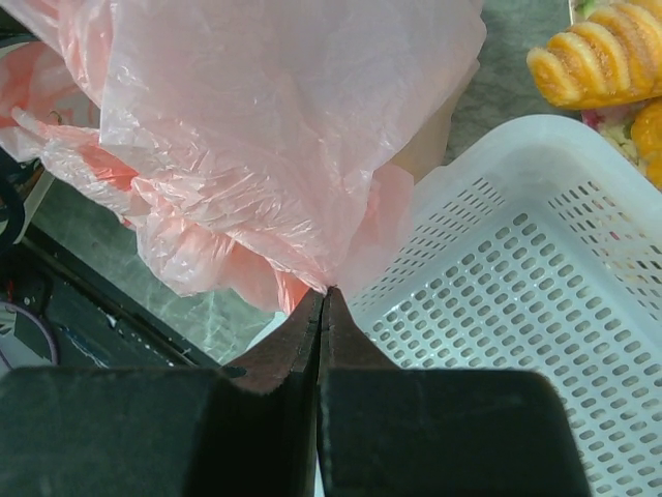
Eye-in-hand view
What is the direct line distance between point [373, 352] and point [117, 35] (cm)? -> 11.1
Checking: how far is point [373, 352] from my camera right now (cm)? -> 8.8
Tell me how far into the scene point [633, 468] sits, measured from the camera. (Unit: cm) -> 28.5
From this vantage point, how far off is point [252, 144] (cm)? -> 12.2
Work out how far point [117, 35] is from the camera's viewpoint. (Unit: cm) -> 11.3
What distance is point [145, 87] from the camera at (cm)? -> 11.4
